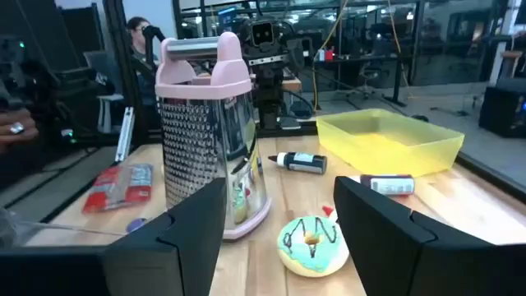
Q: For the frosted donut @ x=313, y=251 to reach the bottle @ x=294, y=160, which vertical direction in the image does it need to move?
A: up
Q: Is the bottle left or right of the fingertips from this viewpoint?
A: right
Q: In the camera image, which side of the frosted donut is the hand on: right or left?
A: left
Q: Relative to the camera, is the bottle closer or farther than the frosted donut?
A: farther
